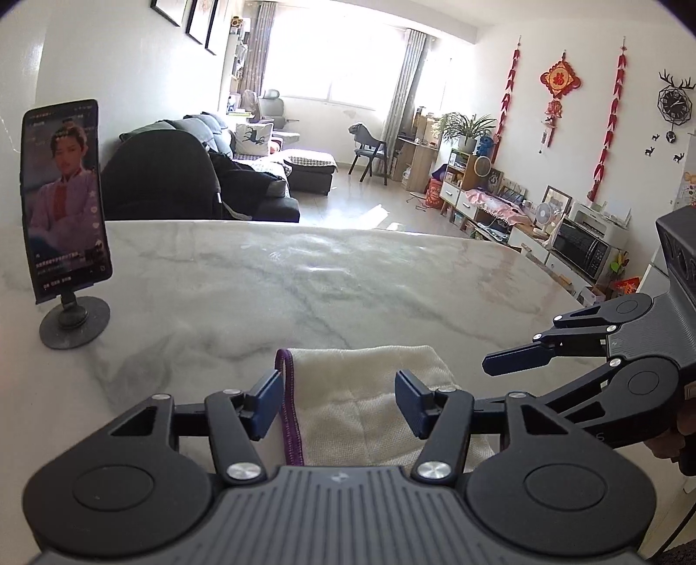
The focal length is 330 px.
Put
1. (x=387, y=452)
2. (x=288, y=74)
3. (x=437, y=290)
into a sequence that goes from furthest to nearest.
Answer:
(x=288, y=74)
(x=437, y=290)
(x=387, y=452)

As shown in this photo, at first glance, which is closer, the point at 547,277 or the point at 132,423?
the point at 132,423

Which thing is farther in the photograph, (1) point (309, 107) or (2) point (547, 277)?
(1) point (309, 107)

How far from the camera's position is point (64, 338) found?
0.707 feet

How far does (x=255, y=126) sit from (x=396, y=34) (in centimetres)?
292.7

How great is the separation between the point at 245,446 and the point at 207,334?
224mm

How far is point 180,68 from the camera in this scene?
5.091ft

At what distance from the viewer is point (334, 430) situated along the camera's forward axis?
0.21m

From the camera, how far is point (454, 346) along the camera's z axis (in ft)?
1.05

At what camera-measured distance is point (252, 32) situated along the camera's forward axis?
328.3cm

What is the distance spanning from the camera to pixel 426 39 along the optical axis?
140.28 inches

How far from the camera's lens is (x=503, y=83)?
259.0cm

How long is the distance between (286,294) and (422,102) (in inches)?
202.73

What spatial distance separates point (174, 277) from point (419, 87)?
5197 mm

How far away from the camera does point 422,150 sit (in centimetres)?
405.3

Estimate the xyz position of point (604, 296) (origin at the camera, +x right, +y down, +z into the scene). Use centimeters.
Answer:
(167.8, -1.9, 153.0)

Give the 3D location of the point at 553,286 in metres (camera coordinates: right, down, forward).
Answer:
(0.402, -0.024, 0.510)

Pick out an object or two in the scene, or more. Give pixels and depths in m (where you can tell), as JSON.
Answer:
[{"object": "marble table", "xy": [305, 283], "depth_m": 0.372}, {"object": "phone", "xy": [65, 200]}, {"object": "white towel", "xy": [361, 413], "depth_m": 0.219}]
